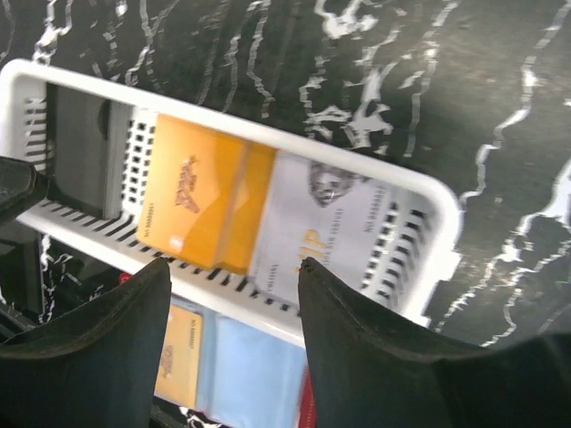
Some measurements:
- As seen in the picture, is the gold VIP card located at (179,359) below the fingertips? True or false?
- True.
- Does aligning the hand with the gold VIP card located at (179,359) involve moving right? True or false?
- False.
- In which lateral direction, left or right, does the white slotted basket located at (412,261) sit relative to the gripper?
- Right.
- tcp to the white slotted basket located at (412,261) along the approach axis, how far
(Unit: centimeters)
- 3.1 cm.
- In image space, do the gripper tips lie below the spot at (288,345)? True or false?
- False.
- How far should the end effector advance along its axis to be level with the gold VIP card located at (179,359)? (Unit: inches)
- 1.0 in.
